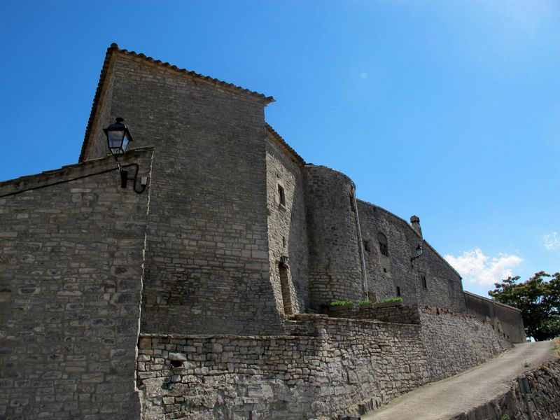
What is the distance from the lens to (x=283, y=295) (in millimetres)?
14570

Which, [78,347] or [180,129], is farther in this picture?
[180,129]

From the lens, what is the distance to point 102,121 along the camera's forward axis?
1432 centimetres

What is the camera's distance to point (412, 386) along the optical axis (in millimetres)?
12102

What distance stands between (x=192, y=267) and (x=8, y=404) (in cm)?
609

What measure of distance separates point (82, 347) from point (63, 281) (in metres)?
1.05

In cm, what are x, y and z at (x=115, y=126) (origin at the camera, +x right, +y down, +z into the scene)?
(-268, -136, 764)

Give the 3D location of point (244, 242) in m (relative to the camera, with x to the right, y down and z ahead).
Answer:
(-0.99, 0.91, 13.09)

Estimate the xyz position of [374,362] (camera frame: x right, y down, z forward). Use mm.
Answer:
(2252, 3615, 11125)

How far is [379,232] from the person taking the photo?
2250 cm

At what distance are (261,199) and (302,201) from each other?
4.44m

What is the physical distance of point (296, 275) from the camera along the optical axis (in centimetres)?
1603

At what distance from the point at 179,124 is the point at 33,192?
6547 millimetres

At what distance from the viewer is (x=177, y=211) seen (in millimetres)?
12492

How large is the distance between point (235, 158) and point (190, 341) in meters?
7.20

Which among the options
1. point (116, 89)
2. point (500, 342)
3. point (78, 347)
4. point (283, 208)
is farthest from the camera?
point (500, 342)

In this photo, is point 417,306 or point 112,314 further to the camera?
point 417,306

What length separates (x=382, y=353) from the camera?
1153cm

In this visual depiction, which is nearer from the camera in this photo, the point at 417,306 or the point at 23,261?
the point at 23,261

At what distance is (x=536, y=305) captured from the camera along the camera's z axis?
37.7 metres

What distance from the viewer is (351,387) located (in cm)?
996

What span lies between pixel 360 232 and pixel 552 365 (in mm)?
8507

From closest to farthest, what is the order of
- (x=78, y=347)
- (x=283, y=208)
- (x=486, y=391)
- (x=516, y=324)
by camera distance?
(x=78, y=347) < (x=486, y=391) < (x=283, y=208) < (x=516, y=324)
